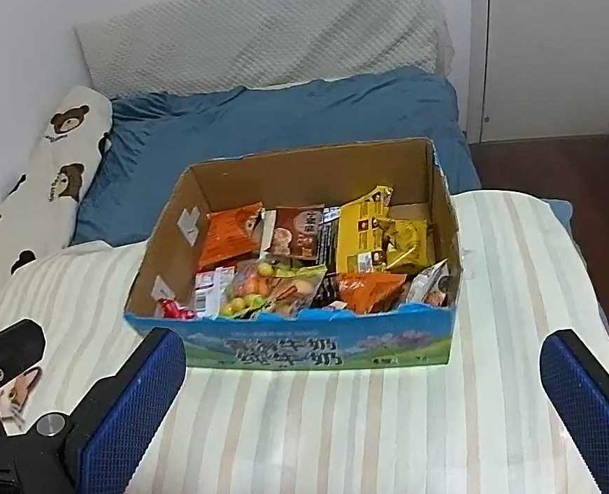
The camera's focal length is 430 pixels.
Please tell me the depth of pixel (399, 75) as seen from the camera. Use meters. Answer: 1.554 m
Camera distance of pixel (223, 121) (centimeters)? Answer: 154.8 cm
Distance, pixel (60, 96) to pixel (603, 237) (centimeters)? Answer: 232.2 cm
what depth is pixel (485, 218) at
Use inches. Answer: 21.3 in
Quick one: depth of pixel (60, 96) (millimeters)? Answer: 1527 mm
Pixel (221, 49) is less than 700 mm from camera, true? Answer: no
